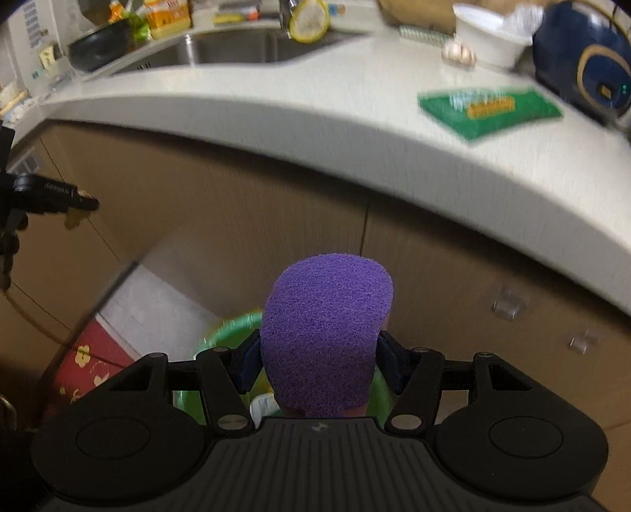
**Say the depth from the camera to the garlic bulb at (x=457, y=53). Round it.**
The camera is 30 cm from the garlic bulb at (x=457, y=53).

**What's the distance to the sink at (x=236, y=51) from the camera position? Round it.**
64 cm.

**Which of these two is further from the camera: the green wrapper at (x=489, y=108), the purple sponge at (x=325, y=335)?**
The green wrapper lies farther out.

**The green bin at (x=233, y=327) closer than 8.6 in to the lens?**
No.

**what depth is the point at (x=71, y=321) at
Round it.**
Roughly 88 cm.

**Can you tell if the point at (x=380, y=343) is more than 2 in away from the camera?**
Yes.

